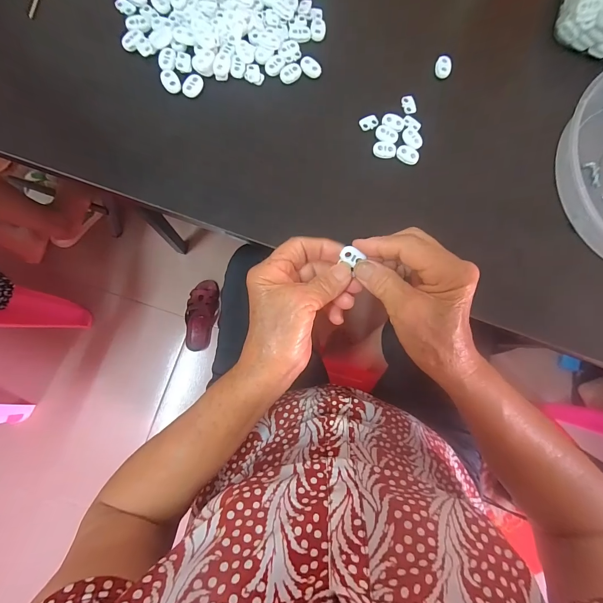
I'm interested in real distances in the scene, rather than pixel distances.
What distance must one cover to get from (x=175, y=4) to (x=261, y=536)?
462 millimetres

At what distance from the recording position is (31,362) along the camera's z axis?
958 millimetres

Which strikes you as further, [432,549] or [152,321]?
[152,321]

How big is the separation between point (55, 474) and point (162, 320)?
0.601 metres

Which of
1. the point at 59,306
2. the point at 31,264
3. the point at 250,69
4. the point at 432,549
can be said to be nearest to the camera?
the point at 432,549

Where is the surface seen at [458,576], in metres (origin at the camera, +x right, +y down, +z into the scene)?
(0.094, 0.165, 0.189)

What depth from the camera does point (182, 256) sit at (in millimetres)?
1086

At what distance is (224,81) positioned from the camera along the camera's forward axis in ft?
1.004

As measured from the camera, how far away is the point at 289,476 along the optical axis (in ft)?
0.816

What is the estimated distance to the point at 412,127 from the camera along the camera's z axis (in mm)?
315

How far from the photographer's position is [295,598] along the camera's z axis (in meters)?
0.175

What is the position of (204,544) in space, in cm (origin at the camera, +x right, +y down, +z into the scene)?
(-6.3, 15.8, 20.5)

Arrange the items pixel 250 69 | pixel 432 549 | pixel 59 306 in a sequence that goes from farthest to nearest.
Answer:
1. pixel 59 306
2. pixel 250 69
3. pixel 432 549

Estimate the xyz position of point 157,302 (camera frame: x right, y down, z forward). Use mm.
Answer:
(-487, 4, 1068)

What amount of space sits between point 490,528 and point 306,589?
0.134 meters

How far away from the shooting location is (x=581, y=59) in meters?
0.356

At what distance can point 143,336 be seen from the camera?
1.048 meters

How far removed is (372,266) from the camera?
0.246 metres

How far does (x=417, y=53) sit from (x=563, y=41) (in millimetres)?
163

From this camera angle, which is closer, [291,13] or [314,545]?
[314,545]

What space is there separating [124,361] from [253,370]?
3.177ft

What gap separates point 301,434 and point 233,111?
335mm

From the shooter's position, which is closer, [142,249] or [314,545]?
[314,545]
